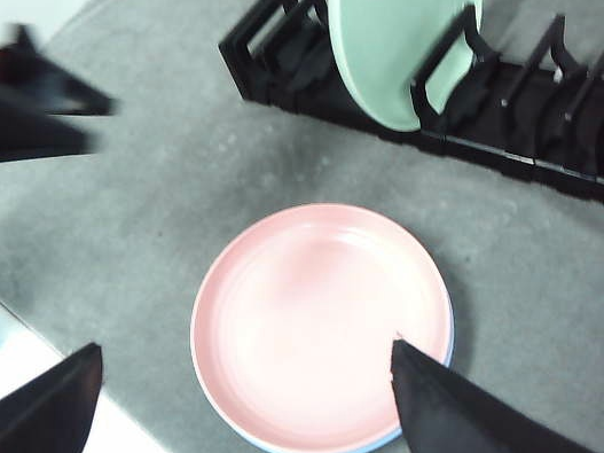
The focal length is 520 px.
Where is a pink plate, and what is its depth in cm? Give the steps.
Position in the image: (304, 304)
Edges: (245, 436), (394, 221)
Apparent span = √((394 - 245)² + (436 - 221)²) = 262 px
Real span ≈ 20.4 cm
Distance from the camera = focal length · real span / apparent span = 520 · 20.4 / 262 = 40.5 cm
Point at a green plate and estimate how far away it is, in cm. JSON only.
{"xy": [391, 7], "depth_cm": 43.5}
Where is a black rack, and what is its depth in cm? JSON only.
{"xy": [526, 120], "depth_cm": 42.7}
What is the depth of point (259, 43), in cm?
59.5
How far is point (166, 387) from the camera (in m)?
0.449
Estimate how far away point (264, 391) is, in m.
0.407
